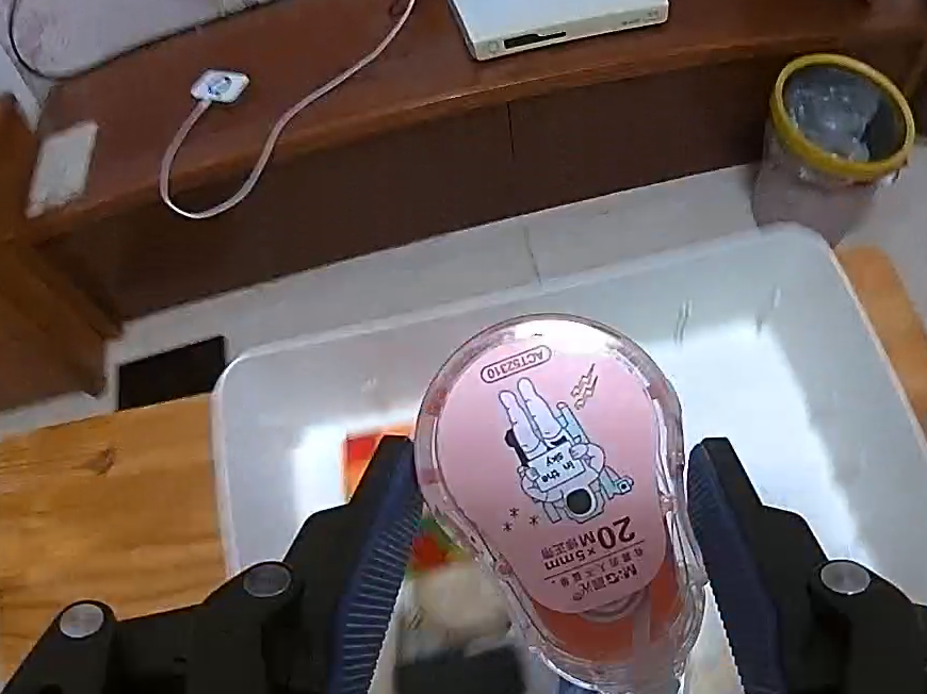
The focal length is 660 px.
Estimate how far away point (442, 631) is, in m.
0.267
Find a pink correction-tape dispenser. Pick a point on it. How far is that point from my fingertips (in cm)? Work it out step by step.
Where the fingertips would meet: at (549, 456), depth: about 13.1 cm
Pink correction-tape dispenser: at (551, 436), depth: about 10.1 cm
Forward = object depth - fingertip depth = 10.1 - 13.1 = -3.0 cm
Right of the fingertips: about 0.0 cm
Down from the fingertips: about -1.1 cm
Total distance = sqrt(forward^2 + right^2 + down^2) = sqrt((-3.0)^2 + 0.0^2 + (-1.1)^2) = 3.2 cm
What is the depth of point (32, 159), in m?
0.833
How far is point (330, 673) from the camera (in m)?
0.064
